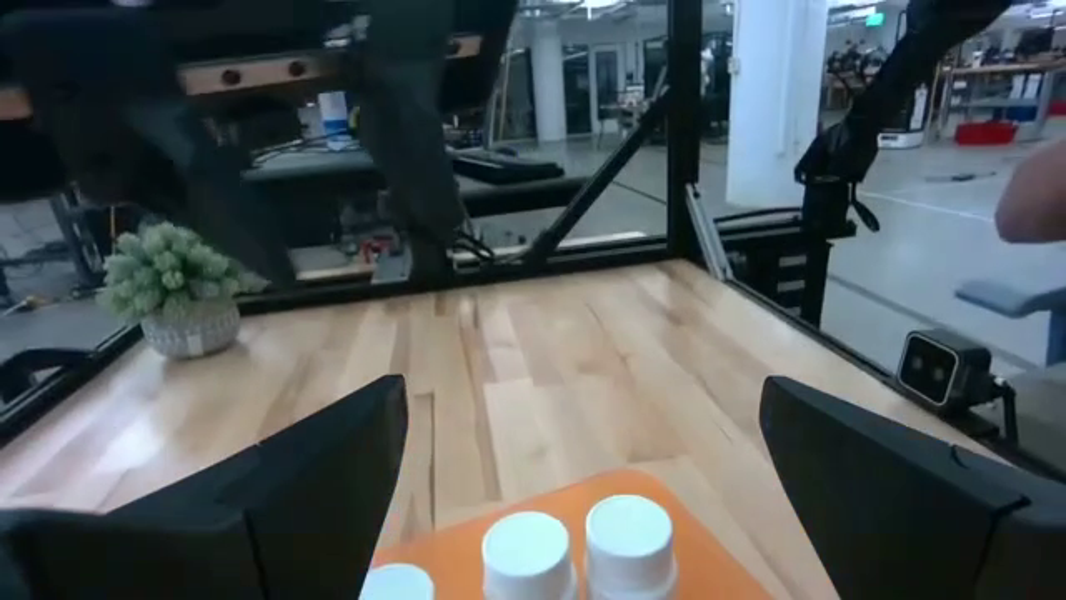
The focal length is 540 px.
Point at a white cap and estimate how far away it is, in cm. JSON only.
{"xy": [527, 539], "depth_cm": 22.4}
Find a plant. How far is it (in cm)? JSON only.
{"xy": [169, 272], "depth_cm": 54.0}
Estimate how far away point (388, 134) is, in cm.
16.3
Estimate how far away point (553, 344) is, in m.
0.56
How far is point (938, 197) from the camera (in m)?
3.23
